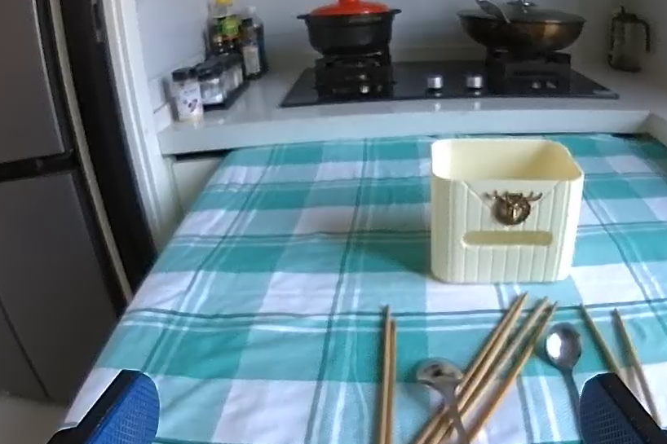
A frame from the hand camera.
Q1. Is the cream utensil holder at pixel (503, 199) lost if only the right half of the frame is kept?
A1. no

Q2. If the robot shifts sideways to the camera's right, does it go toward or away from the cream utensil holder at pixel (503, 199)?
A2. toward

